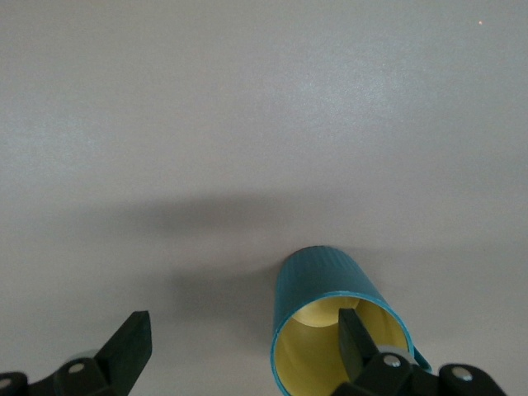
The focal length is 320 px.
Give the pixel coordinates of the cup.
x=323, y=281

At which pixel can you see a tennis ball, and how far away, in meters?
I don't see a tennis ball.

